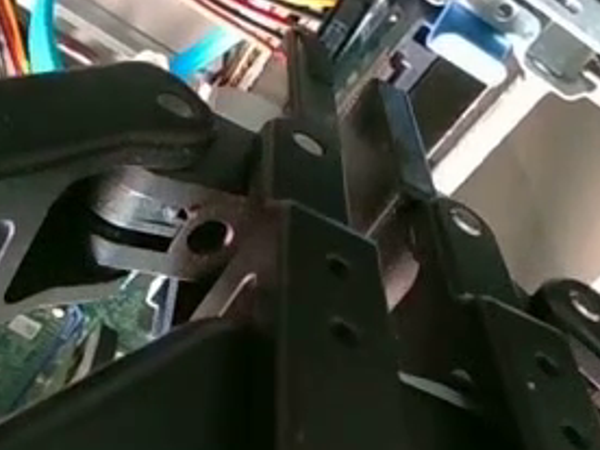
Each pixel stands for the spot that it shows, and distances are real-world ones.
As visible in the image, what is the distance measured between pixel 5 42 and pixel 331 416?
0.229m

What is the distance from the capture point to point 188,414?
0.077 m

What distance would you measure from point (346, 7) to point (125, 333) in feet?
0.835

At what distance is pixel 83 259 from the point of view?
0.114 metres

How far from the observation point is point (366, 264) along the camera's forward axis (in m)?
0.097

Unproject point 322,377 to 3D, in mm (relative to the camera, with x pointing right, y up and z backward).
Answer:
(2, -14, -79)

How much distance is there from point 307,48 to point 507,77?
0.174 feet

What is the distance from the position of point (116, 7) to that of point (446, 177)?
191 mm

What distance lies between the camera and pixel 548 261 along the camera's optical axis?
252 millimetres

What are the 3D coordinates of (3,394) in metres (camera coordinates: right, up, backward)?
(-0.148, -0.084, -0.429)

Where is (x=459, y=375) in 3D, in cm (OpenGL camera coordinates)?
(1.8, -1.7, -10.2)

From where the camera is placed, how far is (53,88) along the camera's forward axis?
0.100m

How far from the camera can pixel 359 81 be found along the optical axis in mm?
186

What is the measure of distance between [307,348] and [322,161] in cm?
4.7

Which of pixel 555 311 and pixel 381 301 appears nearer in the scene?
pixel 381 301

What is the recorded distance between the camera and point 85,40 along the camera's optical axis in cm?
33.7

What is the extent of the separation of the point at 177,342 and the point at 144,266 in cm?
3.5

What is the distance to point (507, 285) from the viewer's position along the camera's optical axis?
0.390ft

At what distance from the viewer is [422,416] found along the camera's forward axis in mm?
92
